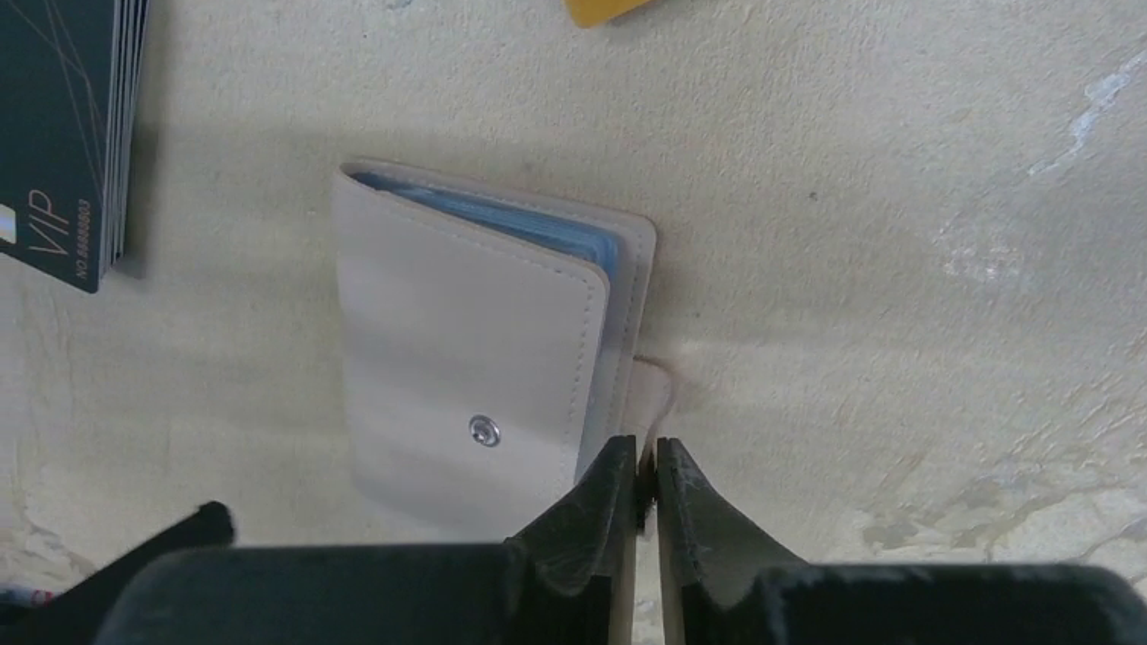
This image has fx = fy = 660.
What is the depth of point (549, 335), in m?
0.144
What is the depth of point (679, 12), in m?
0.140
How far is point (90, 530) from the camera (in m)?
0.252
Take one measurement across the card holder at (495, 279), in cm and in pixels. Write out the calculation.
Actual size ≈ 9.7 cm
Opposite edges: (439, 529), (498, 189)
Apparent size = √((498 − 439)² + (529 − 189)²) = 345 px
